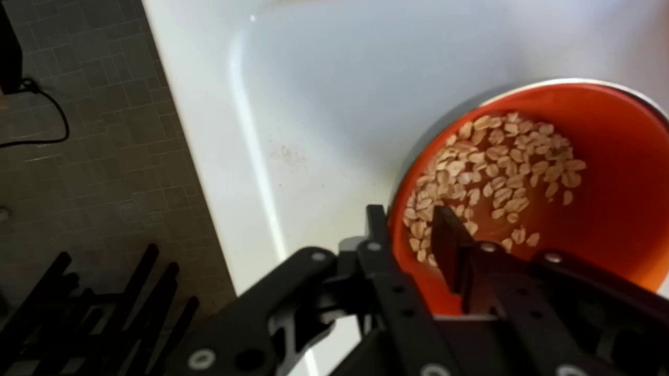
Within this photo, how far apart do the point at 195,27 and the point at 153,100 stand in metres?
1.110

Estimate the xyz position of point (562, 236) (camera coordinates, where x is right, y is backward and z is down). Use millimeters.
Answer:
(123, -209, 26)

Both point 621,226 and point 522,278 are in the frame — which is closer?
point 522,278

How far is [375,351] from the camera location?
0.084 m

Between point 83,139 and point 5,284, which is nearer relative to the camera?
point 83,139

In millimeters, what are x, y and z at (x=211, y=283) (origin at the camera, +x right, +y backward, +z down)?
(-457, -1391, 343)

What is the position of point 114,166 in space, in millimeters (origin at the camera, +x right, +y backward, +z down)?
(-733, -1261, -74)

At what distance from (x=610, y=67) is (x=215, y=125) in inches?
7.95

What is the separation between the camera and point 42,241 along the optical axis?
1389mm

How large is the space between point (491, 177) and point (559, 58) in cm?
6.5

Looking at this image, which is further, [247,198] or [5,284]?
[5,284]

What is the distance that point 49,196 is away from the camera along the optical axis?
1.321 m

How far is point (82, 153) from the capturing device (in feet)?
4.115

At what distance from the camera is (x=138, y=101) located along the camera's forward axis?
1176mm

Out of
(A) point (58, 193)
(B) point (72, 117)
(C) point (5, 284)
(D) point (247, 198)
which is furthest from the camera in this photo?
(C) point (5, 284)

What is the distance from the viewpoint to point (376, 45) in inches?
7.49

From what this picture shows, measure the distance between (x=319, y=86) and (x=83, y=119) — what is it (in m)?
1.297

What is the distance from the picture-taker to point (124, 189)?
4.215 feet

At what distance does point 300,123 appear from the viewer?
0.208 m

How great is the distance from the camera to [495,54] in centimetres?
18.8

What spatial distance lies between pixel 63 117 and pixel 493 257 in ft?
4.732

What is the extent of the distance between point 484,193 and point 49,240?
1631 mm

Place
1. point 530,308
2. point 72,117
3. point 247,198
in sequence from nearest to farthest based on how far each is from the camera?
point 530,308 < point 247,198 < point 72,117
